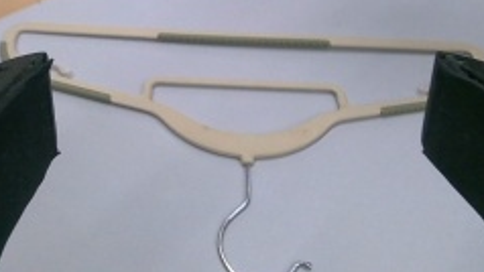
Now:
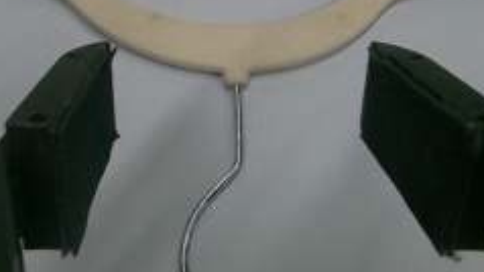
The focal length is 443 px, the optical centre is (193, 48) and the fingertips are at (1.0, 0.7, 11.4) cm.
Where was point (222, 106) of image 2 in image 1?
[240, 174]
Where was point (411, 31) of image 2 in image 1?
[345, 141]
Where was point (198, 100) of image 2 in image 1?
[227, 171]
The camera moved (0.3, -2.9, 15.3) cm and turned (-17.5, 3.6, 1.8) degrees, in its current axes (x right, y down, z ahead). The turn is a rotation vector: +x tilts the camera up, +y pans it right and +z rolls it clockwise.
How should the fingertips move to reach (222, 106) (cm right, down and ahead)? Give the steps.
Match in image 1: (240, 174)
Lens distortion: small
Corrected for the turn = (240, 174) rotated by (17.5, -3.6, -1.8) degrees = (212, 34)
Parallax in y = 34 − 106 = -72 px
Pixels from centre = 34 − 48 = -14 px
Depth = (focal length × move down − pixels from centre × move ahead) / parallax = (443 × (-2.9) − (-14) × 15.3) / (-72) = (-1284.7 − (-214.2)) / (-72) = -1070.5 / (-72) = 14.9 cm
Right of the camera = (x − centre x) × depth / focal length = (222 − 193) × 14.9 / 443 = 1.0 cm
Down from the camera = (y − centre y) × depth / focal length = (106 − 48) × 14.9 / 443 = 2.0 cm
From the fingertips = (right, down, depth) − fingertips = (1.0, 2.0, 14.9) − (1.0, 0.7, 11.4) = (0.0, 1.3, 3.5) cm
Between the fingers? no
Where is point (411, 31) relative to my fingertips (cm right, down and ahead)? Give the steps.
Match in image 1: (345, 141)
Lens distortion: small
Corrected for the turn = (345, 141) rotated by (17.5, -3.6, -1.8) degrees = (313, 0)
Parallax in x = 313 − 411 = -98 px
Pixels from centre = 313 − 193 = 120 px
Depth = (focal length × move right − pixels from centre × move ahead) / parallax = (443 × 0.3 − 120 × 15.3) / (-98) = (132.9 − 1836) / (-98) = -1703.1 / (-98) = 17.4 cm
Right of the camera = (x − centre x) × depth / focal length = (411 − 193) × 17.4 / 443 = 8.6 cm
Down from the camera = (y − centre y) × depth / focal length = (31 − 48) × 17.4 / 443 = -0.7 cm
From the fingertips = (right, down, depth) − fingertips = (8.6, -0.7, 17.4) − (1.0, 0.7, 11.4) = (7.6, -1.4, 6.0) cm
Between the fingers? no
